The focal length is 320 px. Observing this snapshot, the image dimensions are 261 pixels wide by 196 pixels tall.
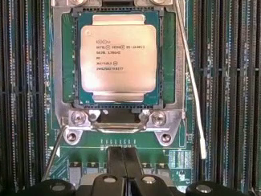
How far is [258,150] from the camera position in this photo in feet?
0.64

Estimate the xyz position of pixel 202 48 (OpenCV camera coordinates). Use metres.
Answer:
(0.040, -0.028, 0.182)

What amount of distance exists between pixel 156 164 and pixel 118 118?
0.120 feet

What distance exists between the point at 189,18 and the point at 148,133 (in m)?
0.07

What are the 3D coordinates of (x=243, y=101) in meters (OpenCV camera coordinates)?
(0.064, 0.002, 0.188)

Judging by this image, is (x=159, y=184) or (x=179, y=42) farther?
(x=179, y=42)

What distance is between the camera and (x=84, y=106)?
0.18 meters

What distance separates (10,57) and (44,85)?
26mm

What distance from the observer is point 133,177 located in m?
0.12

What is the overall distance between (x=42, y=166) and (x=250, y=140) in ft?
0.40

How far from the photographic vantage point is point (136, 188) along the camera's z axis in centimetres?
11.2

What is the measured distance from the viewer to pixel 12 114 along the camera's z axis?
0.19 m

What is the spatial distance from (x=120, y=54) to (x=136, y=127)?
0.04 meters

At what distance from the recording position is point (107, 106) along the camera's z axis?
182 mm

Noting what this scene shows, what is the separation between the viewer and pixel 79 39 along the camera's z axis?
17.4 centimetres

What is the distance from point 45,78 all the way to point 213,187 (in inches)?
4.47

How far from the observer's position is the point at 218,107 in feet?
0.62

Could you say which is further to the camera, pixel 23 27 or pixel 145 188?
pixel 23 27

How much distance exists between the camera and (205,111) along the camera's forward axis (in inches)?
7.40

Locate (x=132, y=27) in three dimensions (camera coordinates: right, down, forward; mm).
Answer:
(1, -39, 174)

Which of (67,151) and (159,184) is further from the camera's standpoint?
(67,151)
